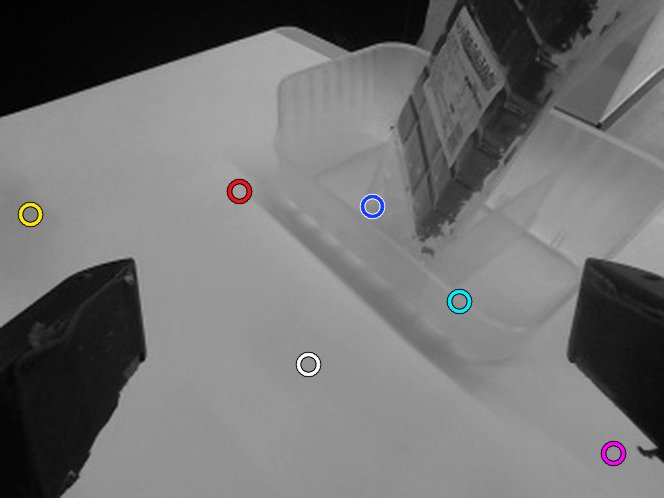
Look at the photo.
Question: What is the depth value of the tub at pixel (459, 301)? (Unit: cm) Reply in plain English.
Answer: The camera is separated from the tub at pixel (459, 301) by 24.6 centimetres.

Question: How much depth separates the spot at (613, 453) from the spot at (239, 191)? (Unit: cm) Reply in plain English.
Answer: Depth-wise, the spot at (239, 191) exceeds the spot at (613, 453) by 12.7 centimetres.

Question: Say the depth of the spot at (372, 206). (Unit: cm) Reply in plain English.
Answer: The spot at (372, 206) is at a depth of 36.3 centimetres.

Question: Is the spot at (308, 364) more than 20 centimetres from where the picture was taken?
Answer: yes

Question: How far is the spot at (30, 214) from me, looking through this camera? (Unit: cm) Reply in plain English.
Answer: The camera sees the spot at (30, 214) at a depth of 34.3 centimetres.

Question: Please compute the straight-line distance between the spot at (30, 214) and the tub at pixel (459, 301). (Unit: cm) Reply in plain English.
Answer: The real-world distance between the spot at (30, 214) and the tub at pixel (459, 301) is approximately 32.6 centimetres.

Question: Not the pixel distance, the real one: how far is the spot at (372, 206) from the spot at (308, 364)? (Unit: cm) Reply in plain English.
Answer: Straight-line distance, the spot at (372, 206) to the spot at (308, 364): 14.6 centimetres.

